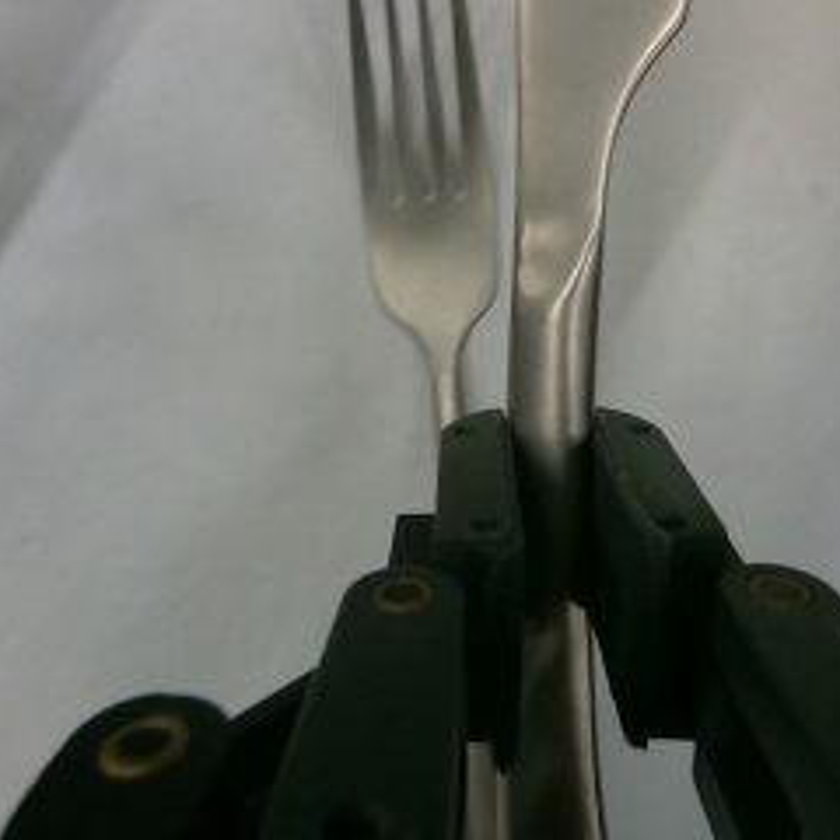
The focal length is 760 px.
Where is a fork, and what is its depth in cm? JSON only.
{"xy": [432, 194], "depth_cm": 14.1}
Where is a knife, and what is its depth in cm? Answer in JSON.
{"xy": [565, 264], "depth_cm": 8.9}
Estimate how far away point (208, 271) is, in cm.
14.0
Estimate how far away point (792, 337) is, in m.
0.14
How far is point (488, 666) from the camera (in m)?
0.07
